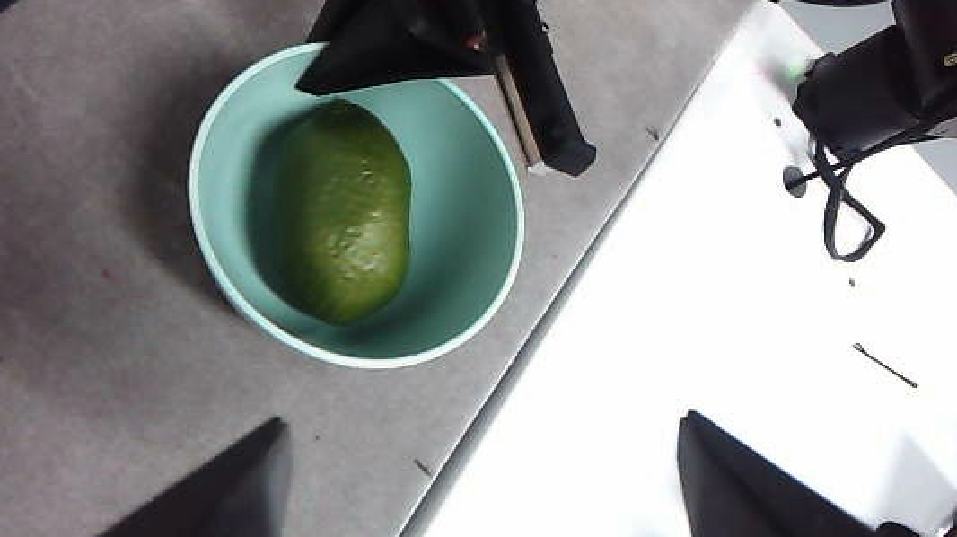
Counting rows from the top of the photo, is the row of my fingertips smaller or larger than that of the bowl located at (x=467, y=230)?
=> larger
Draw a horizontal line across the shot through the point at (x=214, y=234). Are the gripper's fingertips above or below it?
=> below
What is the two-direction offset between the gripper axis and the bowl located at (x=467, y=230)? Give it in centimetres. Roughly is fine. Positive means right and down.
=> (-1, 4)
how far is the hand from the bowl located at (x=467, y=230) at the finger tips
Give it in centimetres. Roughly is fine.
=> 21
